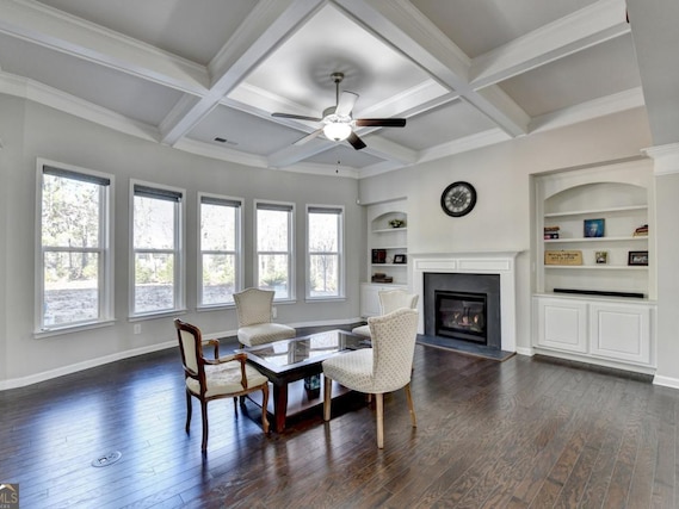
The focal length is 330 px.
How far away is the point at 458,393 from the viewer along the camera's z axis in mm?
3314

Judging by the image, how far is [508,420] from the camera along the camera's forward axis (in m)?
2.78

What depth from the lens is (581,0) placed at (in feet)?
8.14

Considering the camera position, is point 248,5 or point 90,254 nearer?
point 248,5

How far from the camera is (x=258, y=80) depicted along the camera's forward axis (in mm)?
3389

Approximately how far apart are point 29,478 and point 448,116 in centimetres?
516

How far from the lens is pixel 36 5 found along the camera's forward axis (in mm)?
2310

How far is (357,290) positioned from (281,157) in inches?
119

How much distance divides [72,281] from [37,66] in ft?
7.45

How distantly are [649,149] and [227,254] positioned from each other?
5.55m

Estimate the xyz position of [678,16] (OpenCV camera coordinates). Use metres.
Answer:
(1.54, -1.09, 1.57)

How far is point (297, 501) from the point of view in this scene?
182 cm

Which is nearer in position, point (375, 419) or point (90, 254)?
point (375, 419)

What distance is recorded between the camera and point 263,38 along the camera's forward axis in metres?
2.46

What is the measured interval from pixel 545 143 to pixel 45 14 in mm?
5331

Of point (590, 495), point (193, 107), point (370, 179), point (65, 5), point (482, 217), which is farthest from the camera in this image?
point (370, 179)

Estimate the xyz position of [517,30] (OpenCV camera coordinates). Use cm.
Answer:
(146, -185, 279)

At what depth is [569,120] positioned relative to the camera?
425cm

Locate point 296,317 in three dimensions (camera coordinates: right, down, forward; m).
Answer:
(-0.83, 1.20, 6.20)

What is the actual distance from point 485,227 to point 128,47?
479 centimetres

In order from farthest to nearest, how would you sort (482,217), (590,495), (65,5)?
1. (482,217)
2. (65,5)
3. (590,495)

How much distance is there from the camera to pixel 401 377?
2.57m
